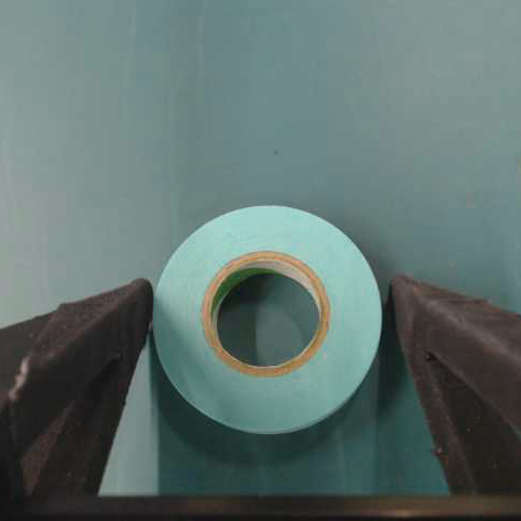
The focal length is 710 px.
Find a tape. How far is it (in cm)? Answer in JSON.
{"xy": [287, 396], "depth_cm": 15.7}
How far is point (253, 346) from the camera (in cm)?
17.1
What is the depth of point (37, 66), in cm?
19.9
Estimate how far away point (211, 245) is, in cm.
16.7
